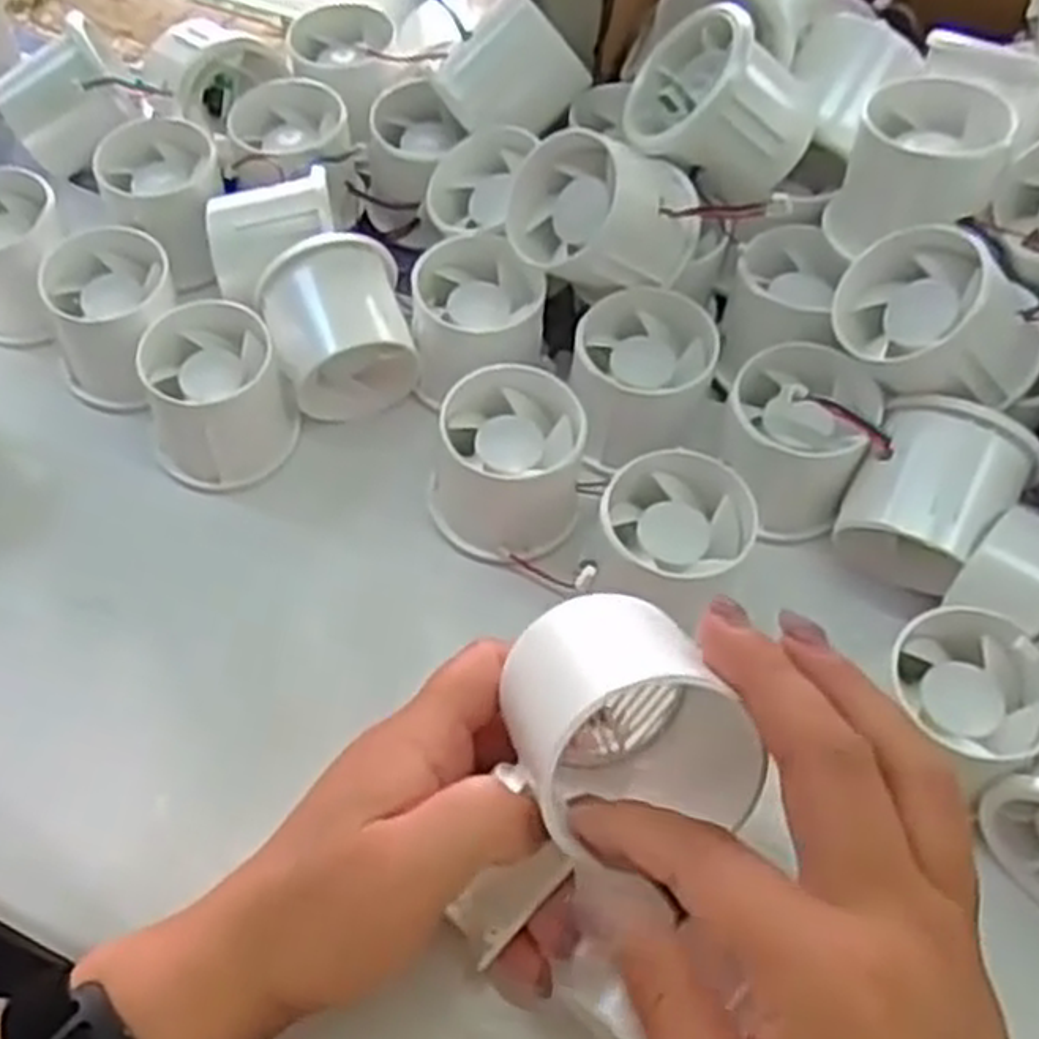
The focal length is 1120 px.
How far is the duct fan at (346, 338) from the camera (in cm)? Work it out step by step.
Edge pixels: (307, 238), (377, 412)
Real span ≈ 7.5 cm
Span in the image = √((377 - 307)² + (412 - 238)²) = 188 px
Depth = focal length · real span / span in the image = 1120 · 7.5 / 188 = 44.7 cm
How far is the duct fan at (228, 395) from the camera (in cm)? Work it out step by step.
Edge pixels: (216, 298), (216, 491)
Real span ≈ 7.6 cm
Span in the image = 491 - 298 = 193 px
Depth = focal length · real span / span in the image = 1120 · 7.6 / 193 = 44.1 cm
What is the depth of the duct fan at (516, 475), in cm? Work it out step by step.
Edge pixels: (506, 363), (506, 563)
Real span ≈ 7.4 cm
Span in the image = 563 - 363 = 200 px
Depth = focal length · real span / span in the image = 1120 · 7.4 / 200 = 41.4 cm
